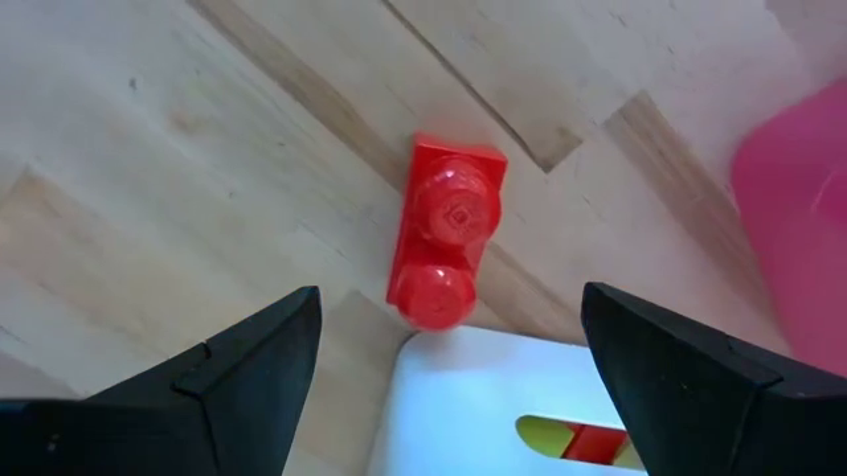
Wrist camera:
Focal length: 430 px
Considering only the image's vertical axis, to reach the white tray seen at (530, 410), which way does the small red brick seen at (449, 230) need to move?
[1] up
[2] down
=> 2
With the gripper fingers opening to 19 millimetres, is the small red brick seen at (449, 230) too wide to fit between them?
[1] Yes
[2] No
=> 1
